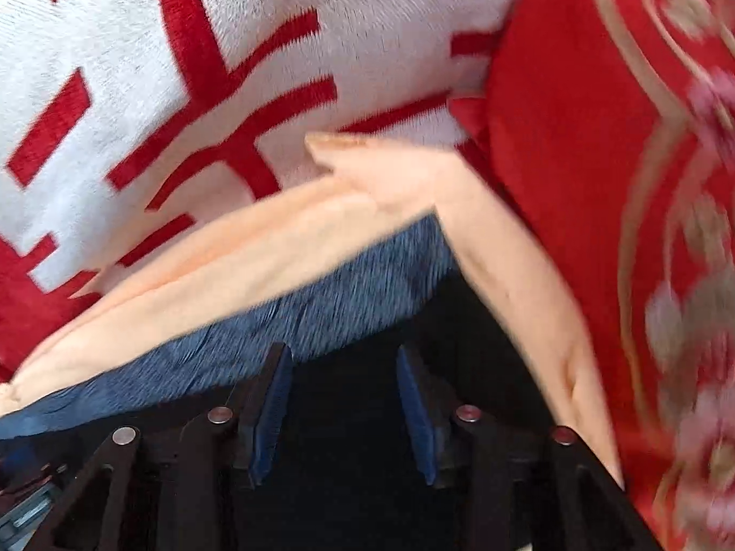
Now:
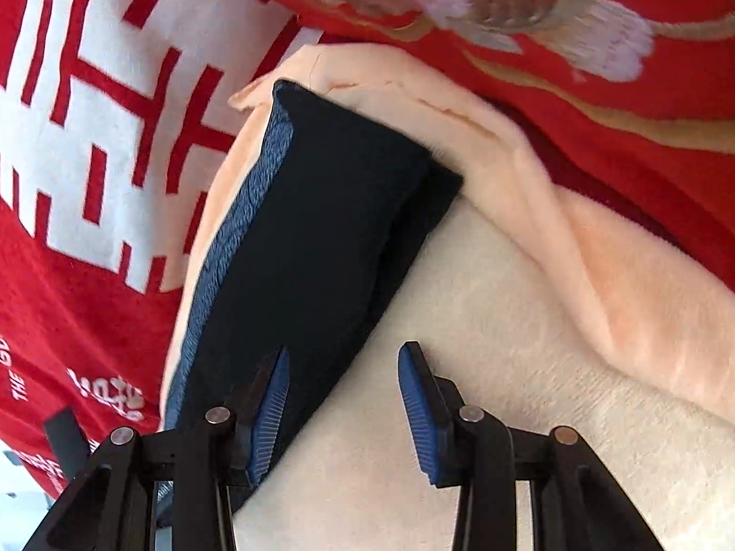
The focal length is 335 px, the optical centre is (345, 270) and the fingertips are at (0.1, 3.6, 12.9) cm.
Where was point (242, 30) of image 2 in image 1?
[404, 72]
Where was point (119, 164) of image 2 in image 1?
[105, 135]
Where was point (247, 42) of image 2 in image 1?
[391, 85]
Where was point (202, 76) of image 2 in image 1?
[308, 85]
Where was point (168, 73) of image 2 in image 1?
[273, 47]
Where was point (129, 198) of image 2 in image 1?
[90, 193]
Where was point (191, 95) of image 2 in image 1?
[274, 99]
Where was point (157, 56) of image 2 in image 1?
[283, 12]
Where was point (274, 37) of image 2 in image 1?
[413, 99]
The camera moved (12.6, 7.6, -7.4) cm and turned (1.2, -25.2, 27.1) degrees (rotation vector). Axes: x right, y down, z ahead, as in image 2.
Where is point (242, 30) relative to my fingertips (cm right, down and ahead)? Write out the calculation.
Same point in image 1: (404, 72)
Lens distortion: too large to triangulate
Estimated depth ≈ 21.6 cm
Right of the camera ≈ -8.5 cm
Down from the camera ≈ -20.0 cm
Offset = (right, down, depth) - fingertips = (-8.5, -20.0, 21.6) - (0.1, 3.6, 12.9) = (-8.6, -23.6, 8.7) cm
Between the fingers? no
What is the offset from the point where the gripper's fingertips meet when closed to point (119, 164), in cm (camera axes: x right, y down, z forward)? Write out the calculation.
Same point in image 1: (105, 135)
Lens distortion: too large to triangulate
Estimated depth ≈ 23.5 cm
Right of the camera ≈ -19.9 cm
Down from the camera ≈ -9.4 cm
Offset = (right, down, depth) - fingertips = (-19.9, -9.4, 23.5) - (0.1, 3.6, 12.9) = (-20.0, -13.0, 10.6) cm
Between the fingers? no
